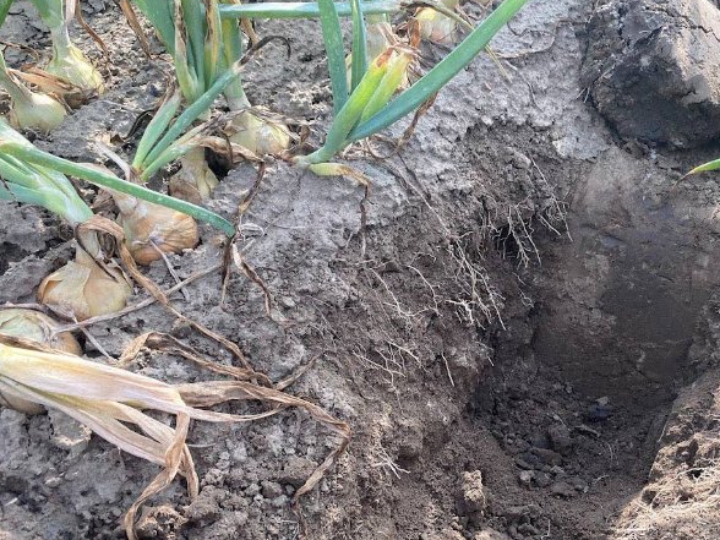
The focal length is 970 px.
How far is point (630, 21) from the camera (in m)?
1.064
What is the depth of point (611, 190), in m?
1.061
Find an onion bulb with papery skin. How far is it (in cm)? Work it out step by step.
Location: (86, 287)
Edge pixels: (38, 289), (132, 285)
Size in pixels = sqrt((132 - 38)^2 + (289 - 285)^2) = 94 px
Physical size ≈ 7.5 cm
Depth = focal length * physical size / size in pixels = 970 * 7.5 / 94 = 77.4 cm
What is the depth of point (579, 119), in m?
1.079
